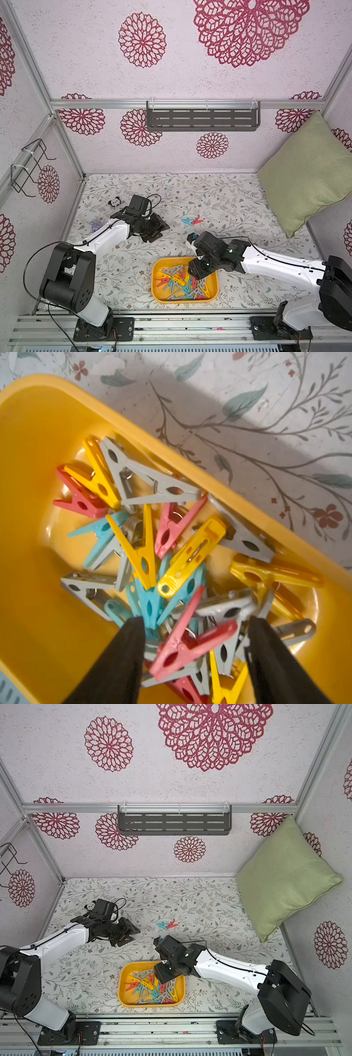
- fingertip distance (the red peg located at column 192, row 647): 5.1 centimetres.
